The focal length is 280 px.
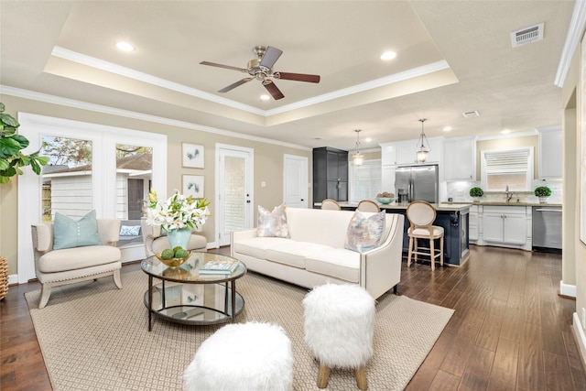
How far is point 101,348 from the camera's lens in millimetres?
2021

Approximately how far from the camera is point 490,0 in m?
1.88

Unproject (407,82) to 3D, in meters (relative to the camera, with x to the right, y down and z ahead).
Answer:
(1.49, -1.46, 3.58)

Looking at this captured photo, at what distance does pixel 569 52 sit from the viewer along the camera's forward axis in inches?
95.3

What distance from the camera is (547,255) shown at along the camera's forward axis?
4961 millimetres

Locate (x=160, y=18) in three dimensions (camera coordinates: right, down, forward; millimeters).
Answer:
(-1192, -1592, 2492)

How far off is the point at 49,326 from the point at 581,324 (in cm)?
419

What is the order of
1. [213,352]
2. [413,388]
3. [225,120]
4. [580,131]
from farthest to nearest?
[225,120] → [580,131] → [413,388] → [213,352]

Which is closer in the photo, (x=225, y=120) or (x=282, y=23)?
(x=282, y=23)

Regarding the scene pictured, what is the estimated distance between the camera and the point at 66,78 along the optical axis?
309 centimetres

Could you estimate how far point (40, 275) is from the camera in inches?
108

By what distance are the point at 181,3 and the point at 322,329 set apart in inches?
106

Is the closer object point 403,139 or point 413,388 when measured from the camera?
point 413,388

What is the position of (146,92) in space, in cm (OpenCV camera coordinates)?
(-196, -138, 371)

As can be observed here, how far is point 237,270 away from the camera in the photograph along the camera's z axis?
2379mm

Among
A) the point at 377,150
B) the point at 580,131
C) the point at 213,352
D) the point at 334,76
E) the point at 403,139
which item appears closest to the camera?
the point at 213,352

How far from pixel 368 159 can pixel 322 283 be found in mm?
5897

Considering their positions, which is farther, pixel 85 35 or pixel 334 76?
pixel 334 76

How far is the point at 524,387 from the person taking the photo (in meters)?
1.65

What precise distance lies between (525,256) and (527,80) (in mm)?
3300

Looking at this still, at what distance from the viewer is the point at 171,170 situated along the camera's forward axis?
4.88m

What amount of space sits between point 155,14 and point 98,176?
269 cm

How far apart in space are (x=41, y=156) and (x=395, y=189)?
22.1 ft
